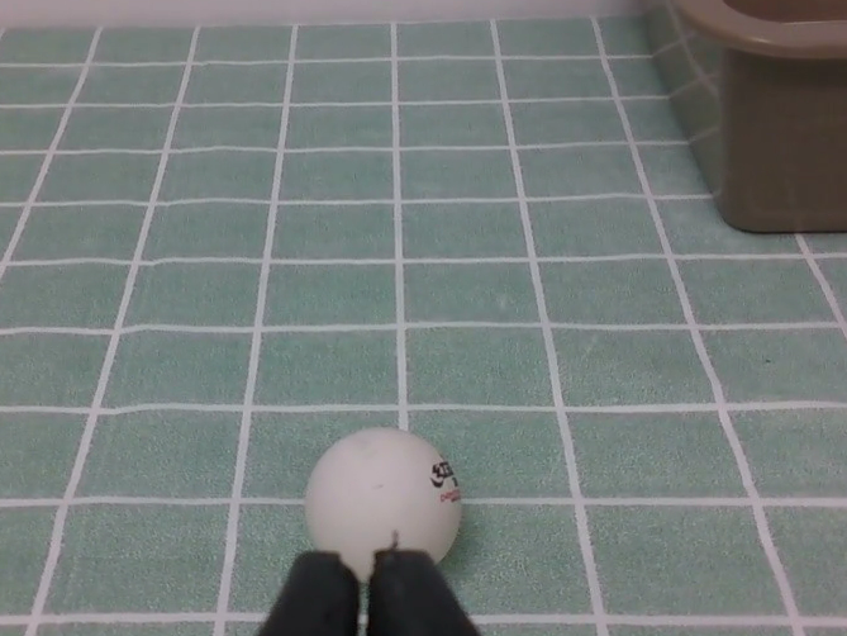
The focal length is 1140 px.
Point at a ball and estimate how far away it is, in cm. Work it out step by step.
Position in the image: (385, 489)
Opposite edges: (307, 522), (456, 479)
Size in pixels = sqrt((456 - 307)^2 + (522 - 479)^2) = 155 px
Real size ≈ 3.8 cm
Distance from the camera = focal length * real size / size in pixels = 1140 * 3.8 / 155 = 27.9 cm
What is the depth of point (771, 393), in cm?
33.4
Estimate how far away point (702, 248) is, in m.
0.390
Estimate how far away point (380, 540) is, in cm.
26.8
